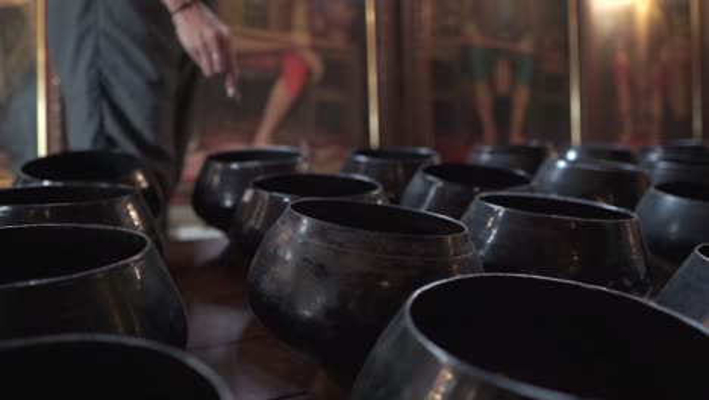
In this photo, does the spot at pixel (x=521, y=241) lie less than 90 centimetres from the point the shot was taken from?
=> no
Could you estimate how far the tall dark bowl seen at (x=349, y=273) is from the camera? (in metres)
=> about 1.108 metres
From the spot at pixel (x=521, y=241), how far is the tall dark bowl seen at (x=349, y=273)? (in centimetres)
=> about 26.7 centimetres
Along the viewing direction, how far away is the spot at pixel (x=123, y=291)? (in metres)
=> about 0.979 metres
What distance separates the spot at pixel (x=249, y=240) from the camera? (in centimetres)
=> about 146.0 centimetres
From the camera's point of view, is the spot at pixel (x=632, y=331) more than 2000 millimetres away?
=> no
